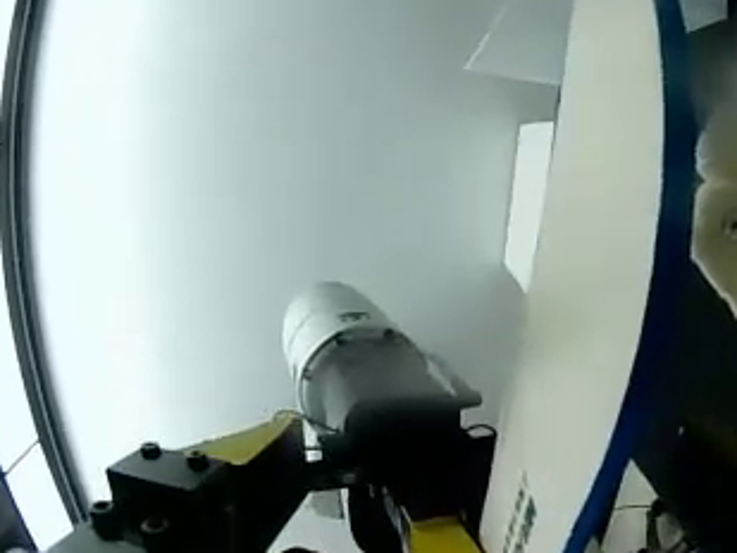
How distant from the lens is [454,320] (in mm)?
1629

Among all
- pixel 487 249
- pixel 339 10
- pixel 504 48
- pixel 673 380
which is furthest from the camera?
pixel 487 249

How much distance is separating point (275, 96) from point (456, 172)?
0.609 metres

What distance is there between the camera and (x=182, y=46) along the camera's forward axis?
143.4cm

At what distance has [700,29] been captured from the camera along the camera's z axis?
272mm

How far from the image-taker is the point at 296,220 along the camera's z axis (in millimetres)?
1561

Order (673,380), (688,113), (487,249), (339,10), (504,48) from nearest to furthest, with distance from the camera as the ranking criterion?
(688,113)
(673,380)
(504,48)
(339,10)
(487,249)

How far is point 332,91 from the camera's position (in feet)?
4.722

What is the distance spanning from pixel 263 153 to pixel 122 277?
2.333ft

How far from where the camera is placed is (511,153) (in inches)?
56.94

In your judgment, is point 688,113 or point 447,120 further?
point 447,120

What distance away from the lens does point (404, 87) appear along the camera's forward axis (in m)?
1.418

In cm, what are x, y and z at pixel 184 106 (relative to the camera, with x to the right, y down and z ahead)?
(-61.7, -52.6, 148.7)

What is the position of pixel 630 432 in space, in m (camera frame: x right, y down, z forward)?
(0.042, 0.027, 0.073)

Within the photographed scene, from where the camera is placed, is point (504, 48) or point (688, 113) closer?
point (688, 113)

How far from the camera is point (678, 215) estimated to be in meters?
0.063

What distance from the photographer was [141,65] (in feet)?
4.804

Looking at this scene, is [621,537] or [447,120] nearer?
[447,120]

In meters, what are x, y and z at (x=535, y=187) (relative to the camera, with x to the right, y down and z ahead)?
(0.420, -0.229, 1.215)

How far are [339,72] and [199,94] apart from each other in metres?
0.464

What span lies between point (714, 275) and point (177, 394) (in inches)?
75.80

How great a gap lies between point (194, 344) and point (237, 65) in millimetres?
942

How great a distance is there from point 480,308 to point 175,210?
3.495ft
